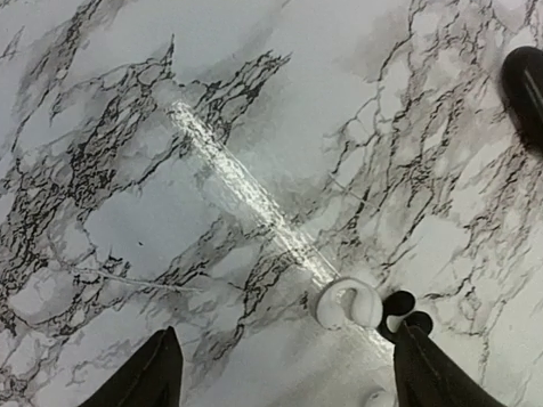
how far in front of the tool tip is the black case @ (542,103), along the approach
10.6cm
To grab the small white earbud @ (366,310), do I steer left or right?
right
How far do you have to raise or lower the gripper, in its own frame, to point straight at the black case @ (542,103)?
3.8cm up
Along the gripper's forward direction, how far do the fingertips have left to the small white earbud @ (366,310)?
5.4cm
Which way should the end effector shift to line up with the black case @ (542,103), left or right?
right
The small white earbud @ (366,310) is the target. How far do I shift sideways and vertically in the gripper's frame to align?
3.6cm right / 4.6cm down
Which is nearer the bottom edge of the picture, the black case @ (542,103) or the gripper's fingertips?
the gripper's fingertips
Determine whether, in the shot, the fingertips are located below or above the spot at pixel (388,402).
above
